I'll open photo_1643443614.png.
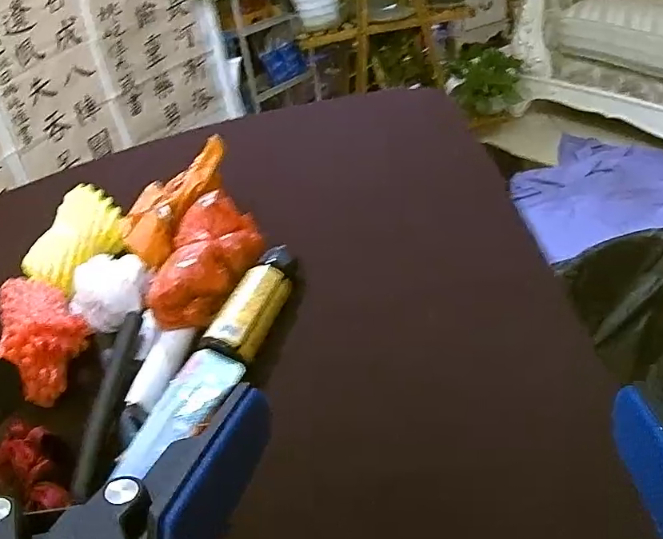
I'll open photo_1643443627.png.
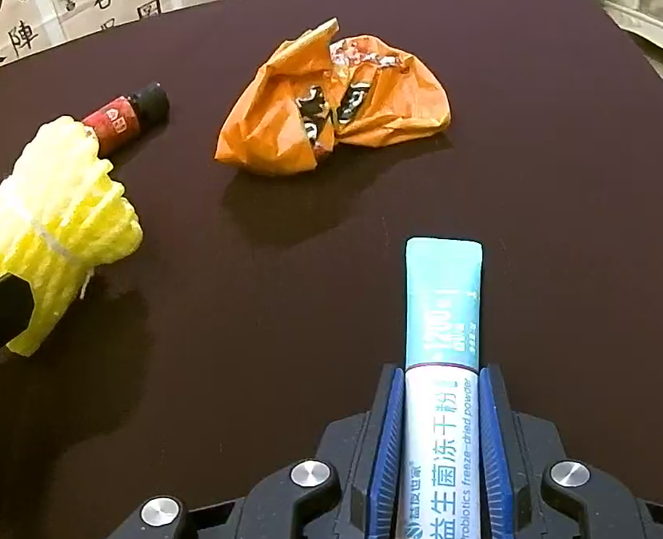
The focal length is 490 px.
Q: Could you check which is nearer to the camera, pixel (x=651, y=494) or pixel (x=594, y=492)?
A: pixel (x=594, y=492)
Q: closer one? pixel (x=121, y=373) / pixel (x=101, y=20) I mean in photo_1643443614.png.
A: pixel (x=121, y=373)
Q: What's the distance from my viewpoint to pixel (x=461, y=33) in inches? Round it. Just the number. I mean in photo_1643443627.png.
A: 10
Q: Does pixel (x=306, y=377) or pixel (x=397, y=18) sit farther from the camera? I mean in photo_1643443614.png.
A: pixel (x=397, y=18)
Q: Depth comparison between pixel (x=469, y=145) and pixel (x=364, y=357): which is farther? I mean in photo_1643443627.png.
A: pixel (x=469, y=145)
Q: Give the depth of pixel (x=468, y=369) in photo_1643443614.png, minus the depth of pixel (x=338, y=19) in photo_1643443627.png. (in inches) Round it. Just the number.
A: -4
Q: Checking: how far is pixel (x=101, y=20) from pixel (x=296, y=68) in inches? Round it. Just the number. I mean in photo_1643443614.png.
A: 32
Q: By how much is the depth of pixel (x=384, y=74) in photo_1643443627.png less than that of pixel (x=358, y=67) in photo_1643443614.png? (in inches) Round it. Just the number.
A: 47
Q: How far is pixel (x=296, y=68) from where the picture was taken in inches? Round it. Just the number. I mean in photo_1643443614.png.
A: 65
